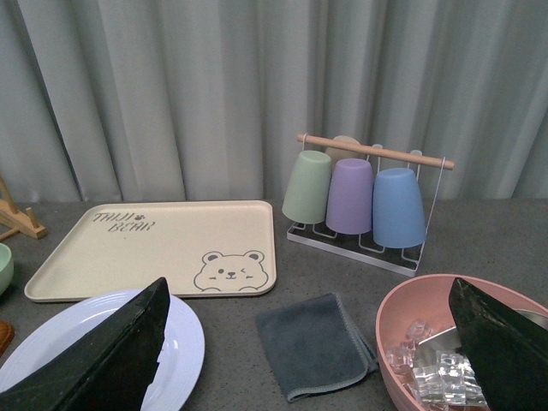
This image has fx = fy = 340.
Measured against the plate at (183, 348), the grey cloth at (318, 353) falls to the right in the image.
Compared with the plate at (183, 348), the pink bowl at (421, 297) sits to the right in the photo.
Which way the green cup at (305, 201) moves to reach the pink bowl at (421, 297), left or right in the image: right.
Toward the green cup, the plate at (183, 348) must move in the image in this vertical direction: up.
